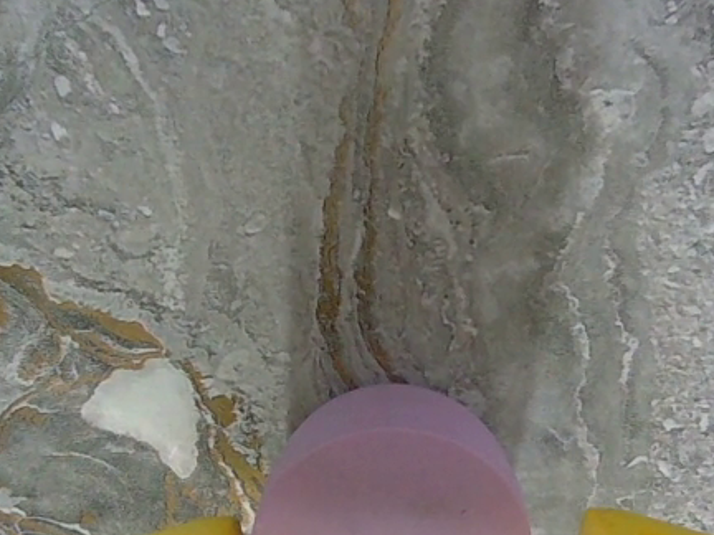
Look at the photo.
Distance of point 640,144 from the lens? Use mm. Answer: 98 millimetres.
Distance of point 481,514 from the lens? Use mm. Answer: 84 millimetres.
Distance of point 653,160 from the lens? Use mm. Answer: 99 millimetres.
